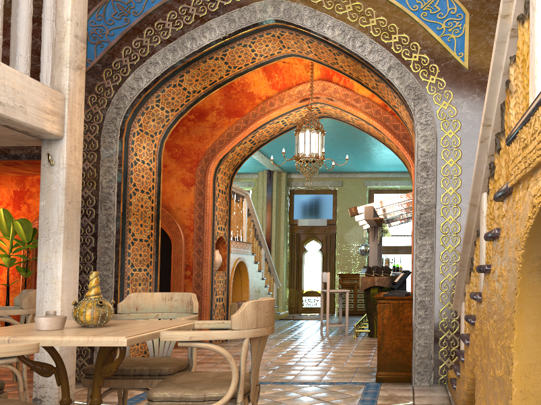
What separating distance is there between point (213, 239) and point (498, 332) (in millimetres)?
8211

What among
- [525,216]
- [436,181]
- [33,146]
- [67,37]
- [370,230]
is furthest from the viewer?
[370,230]

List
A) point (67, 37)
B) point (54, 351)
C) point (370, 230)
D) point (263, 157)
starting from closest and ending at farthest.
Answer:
point (54, 351) < point (67, 37) < point (370, 230) < point (263, 157)

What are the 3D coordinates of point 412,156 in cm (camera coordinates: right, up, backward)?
(245, 82, -986)

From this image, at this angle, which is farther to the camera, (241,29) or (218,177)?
(218,177)

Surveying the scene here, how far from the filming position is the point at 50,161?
5.34 m

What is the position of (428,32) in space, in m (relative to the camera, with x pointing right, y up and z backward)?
(1.86, 2.06, -6.91)

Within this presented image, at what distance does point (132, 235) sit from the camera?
780 centimetres

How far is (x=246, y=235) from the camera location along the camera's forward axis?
13.1m

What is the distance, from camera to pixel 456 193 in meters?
6.58

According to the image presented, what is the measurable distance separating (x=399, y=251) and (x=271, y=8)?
455 inches

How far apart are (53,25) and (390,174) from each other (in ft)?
44.1

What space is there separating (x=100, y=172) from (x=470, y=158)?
4.46m

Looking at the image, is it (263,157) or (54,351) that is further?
(263,157)

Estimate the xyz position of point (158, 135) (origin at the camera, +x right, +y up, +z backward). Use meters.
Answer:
(-1.50, 0.90, -8.49)

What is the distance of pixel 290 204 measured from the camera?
726 inches

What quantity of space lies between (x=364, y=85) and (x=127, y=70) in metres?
3.02

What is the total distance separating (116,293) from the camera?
7415 mm

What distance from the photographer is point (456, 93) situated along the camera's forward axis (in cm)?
673

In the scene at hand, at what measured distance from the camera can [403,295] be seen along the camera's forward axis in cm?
661

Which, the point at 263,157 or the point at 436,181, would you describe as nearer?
the point at 436,181

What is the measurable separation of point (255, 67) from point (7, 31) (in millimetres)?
3019

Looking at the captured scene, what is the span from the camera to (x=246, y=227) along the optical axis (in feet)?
42.9
